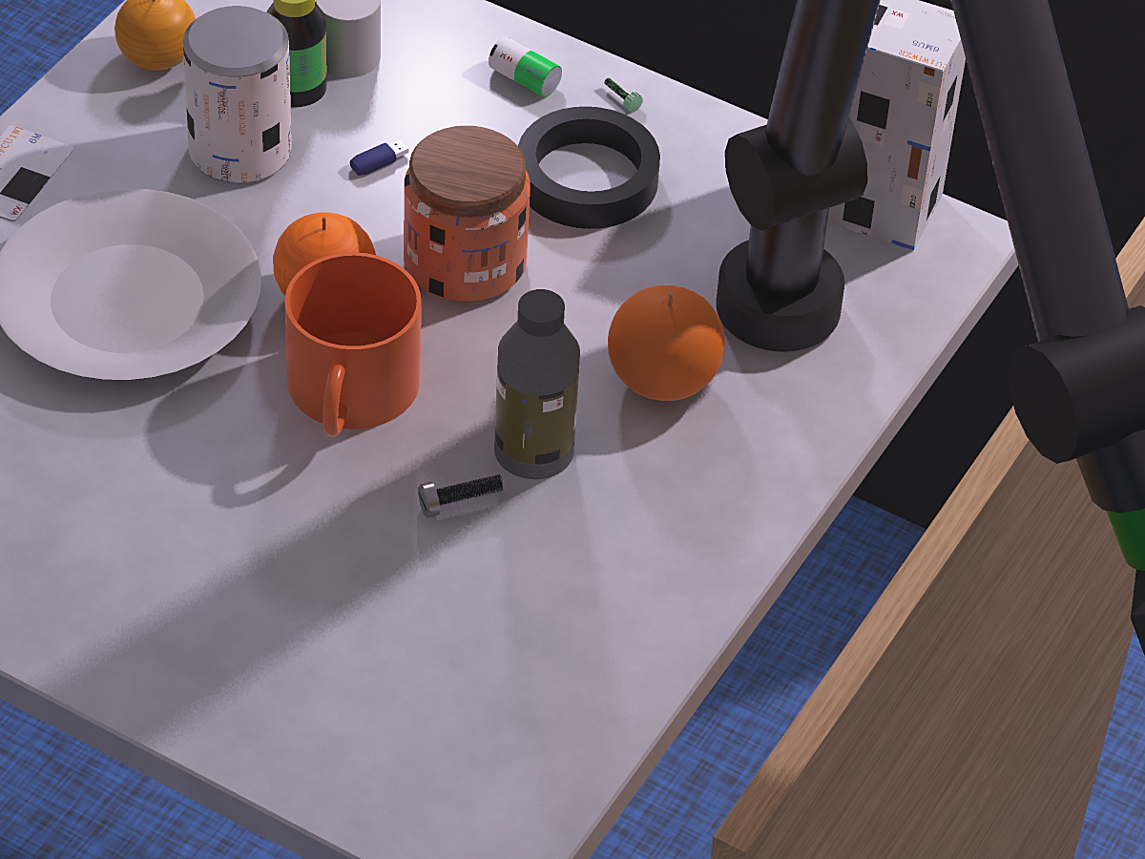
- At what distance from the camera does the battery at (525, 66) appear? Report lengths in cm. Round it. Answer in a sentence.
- The battery at (525, 66) has a depth from the camera of 250 cm.
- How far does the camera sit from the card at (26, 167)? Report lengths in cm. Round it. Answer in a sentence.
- From the lens, the card at (26, 167) is about 243 cm away.
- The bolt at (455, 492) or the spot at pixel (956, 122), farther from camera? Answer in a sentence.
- For the bolt at (455, 492) versus the spot at pixel (956, 122), the deeper object is the spot at pixel (956, 122).
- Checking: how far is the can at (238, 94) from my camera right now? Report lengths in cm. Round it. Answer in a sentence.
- Relative to the camera, the can at (238, 94) sits at a depth of 236 cm.
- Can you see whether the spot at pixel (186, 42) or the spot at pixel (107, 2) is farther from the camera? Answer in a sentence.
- Checking the spot at pixel (186, 42) against the spot at pixel (107, 2), the farther from the camera turns out to be the spot at pixel (107, 2).
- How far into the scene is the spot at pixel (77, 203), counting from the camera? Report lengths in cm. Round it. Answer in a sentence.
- Relative to the camera, the spot at pixel (77, 203) sits at a depth of 238 cm.
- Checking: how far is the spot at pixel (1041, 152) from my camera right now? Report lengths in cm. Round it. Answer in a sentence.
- The estimated depth of the spot at pixel (1041, 152) from the camera is 183 cm.
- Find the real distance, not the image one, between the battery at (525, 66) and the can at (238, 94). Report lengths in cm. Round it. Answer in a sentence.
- Taking depth into account, the battery at (525, 66) and the can at (238, 94) are 24 cm apart.
